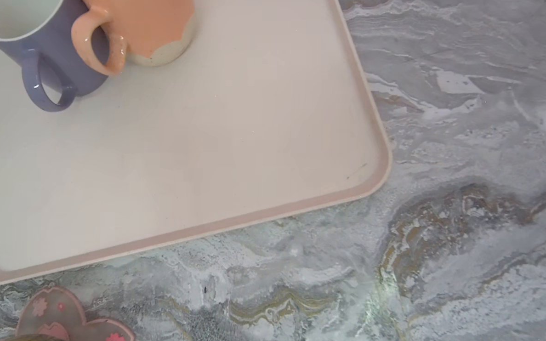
Query: Find the distance between the surface at (386, 41) and the camera. Use a full sentence.
Result: Seen from the camera, the surface at (386, 41) lies at a depth of 12.6 in.
Query: Find the distance between the surface at (388, 309) and the camera. Use a full sentence.
Result: Seen from the camera, the surface at (388, 309) lies at a depth of 9.6 in.
Query: Find the distance between the surface at (39, 47) and the camera. Use a full sentence.
Result: Seen from the camera, the surface at (39, 47) lies at a depth of 9.0 in.
Query: Find the distance between the surface at (82, 53) and the camera. Use a full sentence.
Result: Seen from the camera, the surface at (82, 53) lies at a depth of 9.0 in.
Query: Find the distance between the surface at (93, 267) and the camera. Use a full sentence.
Result: Seen from the camera, the surface at (93, 267) lies at a depth of 9.9 in.
Query: Find the distance between the surface at (390, 71) and the camera. Use a full sentence.
Result: Seen from the camera, the surface at (390, 71) lies at a depth of 12.2 in.
